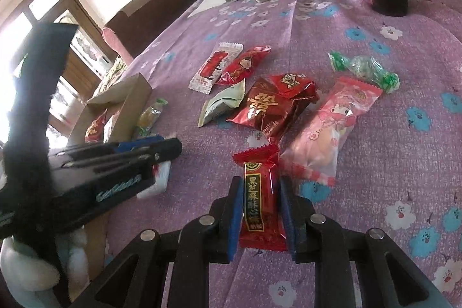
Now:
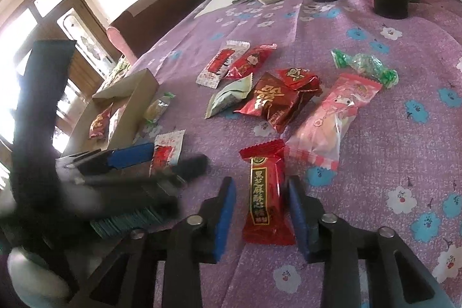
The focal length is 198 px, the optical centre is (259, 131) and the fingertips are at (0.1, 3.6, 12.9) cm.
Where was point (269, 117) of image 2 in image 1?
[262, 128]
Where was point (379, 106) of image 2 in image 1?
[378, 114]
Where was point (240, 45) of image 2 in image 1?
[233, 47]
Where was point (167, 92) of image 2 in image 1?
[159, 99]
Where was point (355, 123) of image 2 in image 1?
[354, 133]
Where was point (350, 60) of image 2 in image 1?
[348, 63]
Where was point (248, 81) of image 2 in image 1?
[241, 88]
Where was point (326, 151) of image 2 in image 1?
[323, 165]
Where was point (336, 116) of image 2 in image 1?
[333, 128]
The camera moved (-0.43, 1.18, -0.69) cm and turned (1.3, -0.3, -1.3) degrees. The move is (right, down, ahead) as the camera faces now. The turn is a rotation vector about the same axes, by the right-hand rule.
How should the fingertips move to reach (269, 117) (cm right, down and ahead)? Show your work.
Match in image 1: (262, 128)
Lens distortion: small
Corrected for the turn = (262, 128) rotated by (-1.3, 0.3, 1.3) degrees = (263, 133)
Shift in y = 133 - 117 = 16 px
Pixels from centre = 133 - 131 = 2 px
Depth = (focal length · move down - pixels from centre · move ahead) / shift = (198 · 1.18 - 2 · (-0.69)) / 16 = (233.64 - (-1.38)) / 16 = 235.02 / 16 = 14.7 cm
Right of the camera = (x - centre x) · depth / focal length = (269 - 259) · 14.7 / 198 = 0.7 cm
Down from the camera = (y - centre y) · depth / focal length = (117 - 131) · 14.7 / 198 = -1.0 cm
Offset = (right, down, depth) - fingertips = (0.7, -1.0, 14.7) - (0.1, 3.6, 12.9) = (0.6, -4.6, 1.8) cm
Would the fingertips close on that exact spot? no
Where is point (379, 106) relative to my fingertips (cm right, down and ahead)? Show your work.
Match in image 1: (378, 114)
Lens distortion: too large to triangulate
Depth ≈ 13.4 cm
Right of the camera ≈ 9.4 cm
Down from the camera ≈ -1.9 cm
Offset = (right, down, depth) - fingertips = (9.4, -1.9, 13.4) - (0.1, 3.6, 12.9) = (9.3, -5.5, 0.5) cm
Would the fingertips close on that exact spot? no
